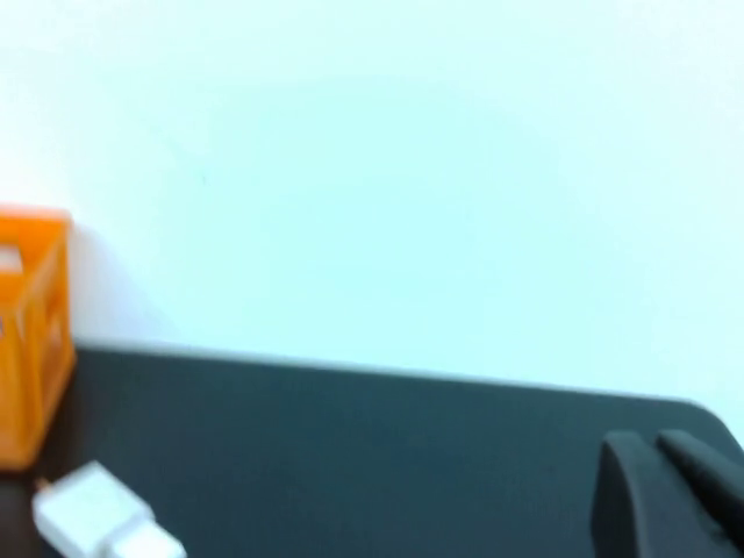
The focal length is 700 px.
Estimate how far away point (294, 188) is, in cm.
53.7
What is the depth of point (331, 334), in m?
0.608
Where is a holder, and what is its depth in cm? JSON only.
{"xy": [29, 337], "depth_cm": 44.6}
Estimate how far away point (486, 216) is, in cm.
55.6
